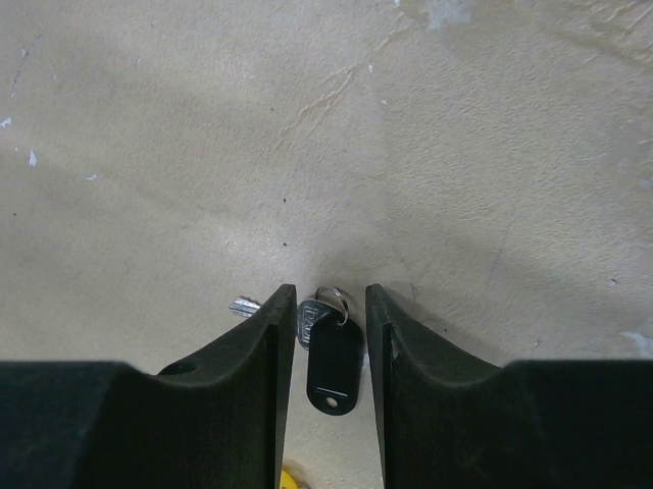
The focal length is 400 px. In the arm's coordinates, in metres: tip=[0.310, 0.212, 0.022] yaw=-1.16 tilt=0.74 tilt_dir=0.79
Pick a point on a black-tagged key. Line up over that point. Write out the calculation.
Black-tagged key: pixel (337, 341)
Where the gripper would land: (338, 284)
Gap right in the picture ≈ 0.000 m
Gap up in the picture ≈ -0.023 m
Picture right, in the arm's axes = (cos(yaw), sin(yaw)) = (cos(-1.16), sin(-1.16)) = (0.399, -0.917)
Picture up, in the arm's axes = (-sin(yaw), cos(yaw)) = (0.917, 0.399)
Move = gap right * picture right + gap up * picture up = 0.000 * (0.399, -0.917) + (-0.023) * (0.917, 0.399) = (-0.021, -0.009) m
Goal = tip + move = (0.310, 0.212) + (-0.021, -0.009) = (0.289, 0.203) m
Distance to move = sqrt((-0.021)^2 + (-0.009)^2) = 0.023 m
Lined up to begin with (within 0.02 m)? 0.023 >= 0.02, so no
